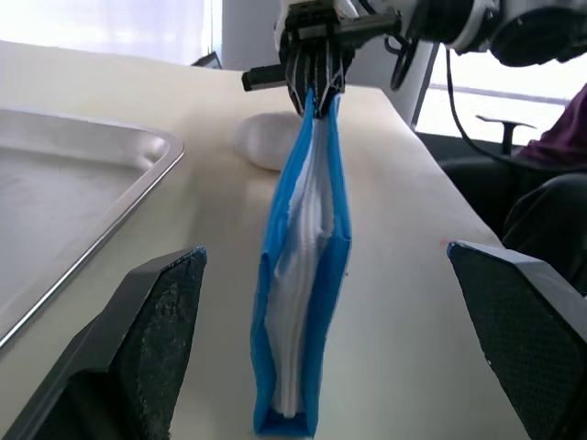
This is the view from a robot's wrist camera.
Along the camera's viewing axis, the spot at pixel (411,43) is 0.286 metres out.
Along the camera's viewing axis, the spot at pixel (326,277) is 0.117 metres out.
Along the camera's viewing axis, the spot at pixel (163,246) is 0.212 metres out.
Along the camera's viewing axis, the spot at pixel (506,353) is 0.076 metres out.
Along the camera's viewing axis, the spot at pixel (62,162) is 0.294 metres out.
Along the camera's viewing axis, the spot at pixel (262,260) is 0.116 metres out.
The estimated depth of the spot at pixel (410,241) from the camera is 0.244 metres.
